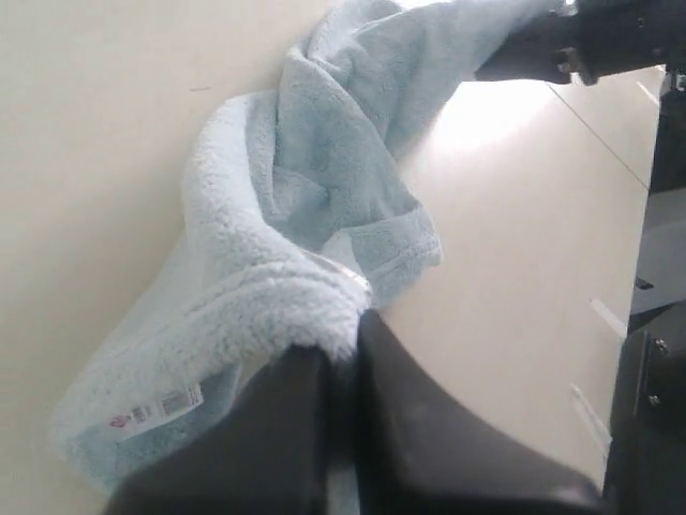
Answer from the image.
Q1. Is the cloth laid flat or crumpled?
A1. Crumpled and partly lifted

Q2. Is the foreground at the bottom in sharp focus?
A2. No, the dark gripper at the bottom is blurry.

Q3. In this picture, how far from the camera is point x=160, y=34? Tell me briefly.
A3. Looking through the camera, point x=160, y=34 is about 41.5 centimetres away.

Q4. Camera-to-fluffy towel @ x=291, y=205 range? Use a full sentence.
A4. The range from the camera to the fluffy towel @ x=291, y=205 is 36.6 centimetres.

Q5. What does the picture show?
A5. A pale blue towel with a white label lies bunched up on a light surface, with dark robot gripper parts around it.

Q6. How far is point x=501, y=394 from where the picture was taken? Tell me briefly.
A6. Point x=501, y=394 is at a depth of 42.8 centimetres.

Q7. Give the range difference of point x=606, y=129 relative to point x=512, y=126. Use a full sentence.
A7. The front-to-back separation from point x=512, y=126 back to point x=606, y=129 is 12.4 centimetres.

